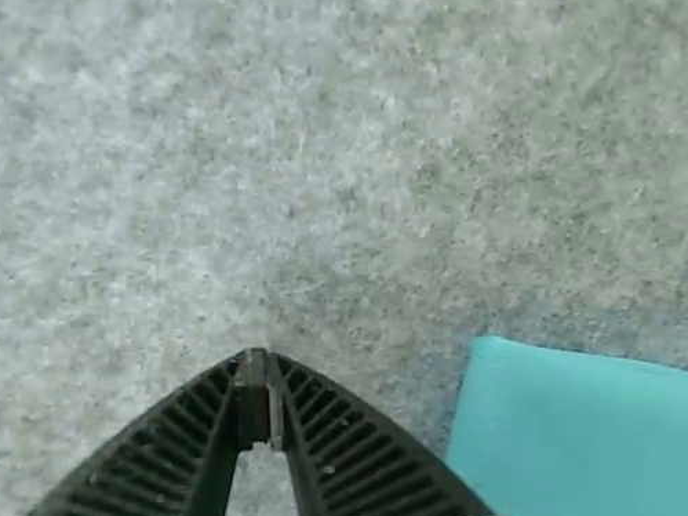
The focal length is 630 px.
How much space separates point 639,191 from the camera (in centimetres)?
13.6

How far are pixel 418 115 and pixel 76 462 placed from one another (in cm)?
10.1

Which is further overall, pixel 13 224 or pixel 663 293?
pixel 663 293

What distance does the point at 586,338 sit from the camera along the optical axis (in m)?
0.140

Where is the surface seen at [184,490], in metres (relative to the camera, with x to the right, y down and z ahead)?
(-0.022, 0.032, 0.086)

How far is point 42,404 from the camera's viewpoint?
12.6 centimetres

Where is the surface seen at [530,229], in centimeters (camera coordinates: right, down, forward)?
(3.9, -0.6, 13.4)

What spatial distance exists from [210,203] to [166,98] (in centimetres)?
2.2

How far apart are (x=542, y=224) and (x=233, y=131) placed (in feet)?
0.218

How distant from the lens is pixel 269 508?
0.136 metres

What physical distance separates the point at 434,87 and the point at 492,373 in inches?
2.35

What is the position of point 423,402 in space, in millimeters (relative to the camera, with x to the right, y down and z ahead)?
(17, 31, 137)

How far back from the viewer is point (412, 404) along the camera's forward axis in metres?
0.137

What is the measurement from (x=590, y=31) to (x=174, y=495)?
0.377 feet

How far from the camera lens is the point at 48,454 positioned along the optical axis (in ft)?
0.419

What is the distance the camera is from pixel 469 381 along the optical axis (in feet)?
0.444

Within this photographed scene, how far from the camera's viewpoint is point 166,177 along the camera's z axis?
121mm

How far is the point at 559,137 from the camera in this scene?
0.132 m
